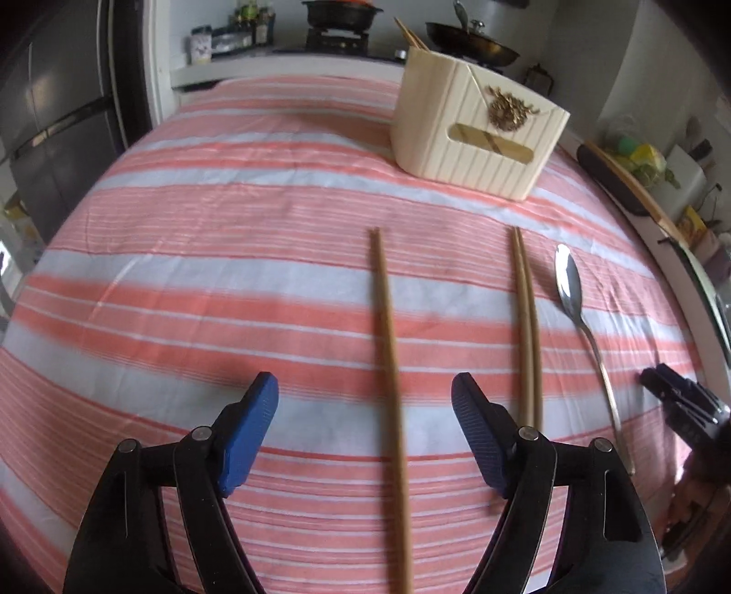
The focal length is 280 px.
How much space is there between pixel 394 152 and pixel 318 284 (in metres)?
0.195

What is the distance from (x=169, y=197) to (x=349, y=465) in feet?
0.783

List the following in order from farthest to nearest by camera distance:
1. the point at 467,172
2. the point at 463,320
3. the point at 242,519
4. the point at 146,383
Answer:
the point at 467,172 > the point at 463,320 > the point at 146,383 > the point at 242,519

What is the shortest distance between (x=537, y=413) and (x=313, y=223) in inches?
7.34

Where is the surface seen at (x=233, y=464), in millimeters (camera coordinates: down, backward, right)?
(45, -64, -36)

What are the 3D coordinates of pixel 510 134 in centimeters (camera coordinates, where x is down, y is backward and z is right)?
(-15.5, -20.0, 13.5)

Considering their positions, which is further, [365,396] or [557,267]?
[557,267]

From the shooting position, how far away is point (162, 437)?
0.316 ft

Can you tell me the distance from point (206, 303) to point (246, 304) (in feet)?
0.079

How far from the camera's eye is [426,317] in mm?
160

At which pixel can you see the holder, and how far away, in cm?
(478, 133), 20.5 cm

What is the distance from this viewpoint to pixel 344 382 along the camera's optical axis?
0.430 feet

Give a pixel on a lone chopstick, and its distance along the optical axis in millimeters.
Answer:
[389, 366], 139 millimeters

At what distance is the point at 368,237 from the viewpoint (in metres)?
0.189

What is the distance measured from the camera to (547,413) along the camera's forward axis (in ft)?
0.438

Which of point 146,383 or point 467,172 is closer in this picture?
point 146,383

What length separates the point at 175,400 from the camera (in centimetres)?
10.8

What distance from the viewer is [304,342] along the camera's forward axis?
5.48 inches

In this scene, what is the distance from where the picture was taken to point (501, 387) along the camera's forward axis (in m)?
0.141

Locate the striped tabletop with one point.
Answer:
[229,256]
